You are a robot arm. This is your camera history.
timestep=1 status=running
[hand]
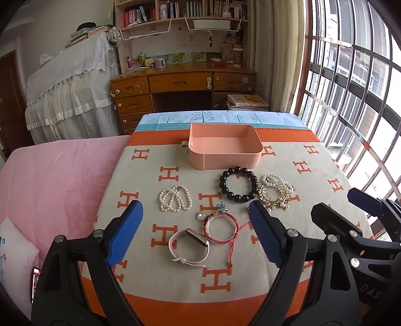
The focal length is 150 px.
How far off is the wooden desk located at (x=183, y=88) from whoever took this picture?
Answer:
110.1 cm
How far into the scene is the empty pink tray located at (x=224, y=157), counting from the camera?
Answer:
32.9 cm
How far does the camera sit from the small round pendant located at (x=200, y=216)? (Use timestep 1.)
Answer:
26.7 cm
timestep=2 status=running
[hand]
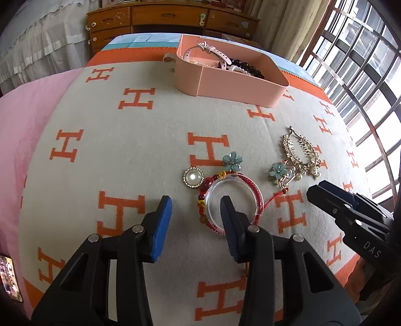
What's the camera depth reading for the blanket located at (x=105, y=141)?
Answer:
14.7 cm
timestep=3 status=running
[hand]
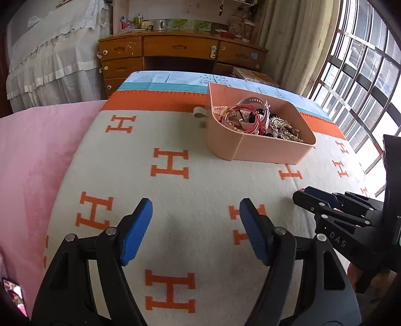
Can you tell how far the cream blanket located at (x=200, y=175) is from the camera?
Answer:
18.3 cm
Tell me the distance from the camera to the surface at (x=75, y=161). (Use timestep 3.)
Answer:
17.0 cm
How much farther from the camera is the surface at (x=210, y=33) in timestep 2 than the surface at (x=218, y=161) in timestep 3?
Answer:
57.9 cm
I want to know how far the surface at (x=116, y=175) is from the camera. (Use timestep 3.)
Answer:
16.8 cm
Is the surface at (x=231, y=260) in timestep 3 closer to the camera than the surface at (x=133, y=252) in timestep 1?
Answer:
yes
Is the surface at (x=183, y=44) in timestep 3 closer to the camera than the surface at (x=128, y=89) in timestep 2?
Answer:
no
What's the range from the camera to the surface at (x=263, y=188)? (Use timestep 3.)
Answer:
18.1 cm
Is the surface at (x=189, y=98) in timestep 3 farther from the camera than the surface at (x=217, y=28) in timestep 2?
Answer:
no
